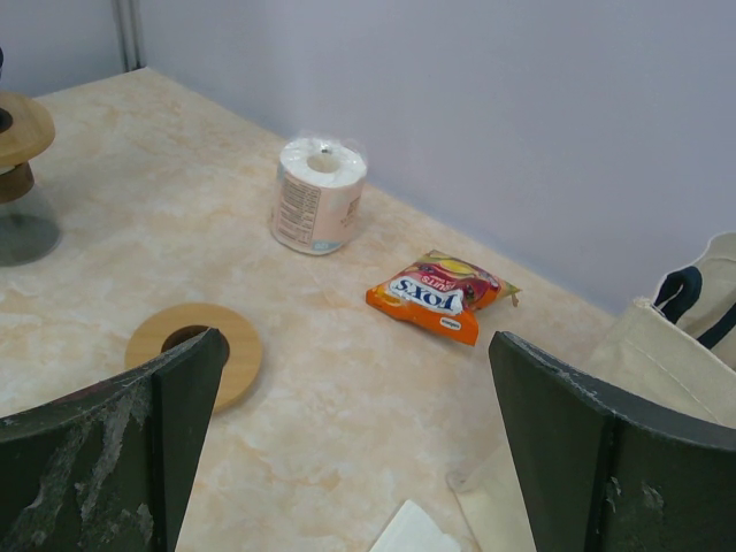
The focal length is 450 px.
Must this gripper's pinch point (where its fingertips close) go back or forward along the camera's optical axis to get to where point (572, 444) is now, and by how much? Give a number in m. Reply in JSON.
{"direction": "back", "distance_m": 0.055}

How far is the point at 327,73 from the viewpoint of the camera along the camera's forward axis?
2.194 feet

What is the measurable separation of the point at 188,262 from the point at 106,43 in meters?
0.533

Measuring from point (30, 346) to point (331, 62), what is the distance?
1.709 feet

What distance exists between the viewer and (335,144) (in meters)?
0.569

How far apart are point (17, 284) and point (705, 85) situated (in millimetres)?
739

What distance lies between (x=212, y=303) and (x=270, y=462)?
0.189 m

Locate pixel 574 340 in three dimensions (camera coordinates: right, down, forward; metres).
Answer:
(0.272, 0.080, 0.589)

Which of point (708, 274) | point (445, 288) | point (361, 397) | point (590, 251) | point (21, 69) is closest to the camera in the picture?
point (708, 274)

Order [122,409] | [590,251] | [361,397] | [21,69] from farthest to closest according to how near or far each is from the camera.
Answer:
[21,69] > [590,251] > [361,397] > [122,409]

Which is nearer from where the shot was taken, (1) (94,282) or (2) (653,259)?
(1) (94,282)

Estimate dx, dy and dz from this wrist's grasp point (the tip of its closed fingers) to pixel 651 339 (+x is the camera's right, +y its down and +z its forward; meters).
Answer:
(0.161, 0.013, 0.098)

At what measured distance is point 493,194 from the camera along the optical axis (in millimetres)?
649

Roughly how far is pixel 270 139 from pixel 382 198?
21.5cm

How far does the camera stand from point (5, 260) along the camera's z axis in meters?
0.459

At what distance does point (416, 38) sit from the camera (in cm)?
58.2

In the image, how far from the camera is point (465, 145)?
24.75 inches

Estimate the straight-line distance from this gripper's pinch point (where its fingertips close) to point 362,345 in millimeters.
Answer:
358

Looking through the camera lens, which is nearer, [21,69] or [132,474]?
[132,474]

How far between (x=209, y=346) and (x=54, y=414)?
0.182 feet

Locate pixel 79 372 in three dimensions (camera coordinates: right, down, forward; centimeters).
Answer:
(-26.2, 8.4, 40.5)

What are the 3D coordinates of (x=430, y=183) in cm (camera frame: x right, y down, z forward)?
(9.6, -14.7, 68.6)

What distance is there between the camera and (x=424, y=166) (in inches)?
26.62

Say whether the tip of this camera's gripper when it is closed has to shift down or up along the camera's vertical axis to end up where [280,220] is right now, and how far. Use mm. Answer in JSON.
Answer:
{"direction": "up", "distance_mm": 94}

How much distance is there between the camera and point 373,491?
15.58 inches

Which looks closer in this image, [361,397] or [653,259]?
[361,397]

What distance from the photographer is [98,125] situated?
66.2cm
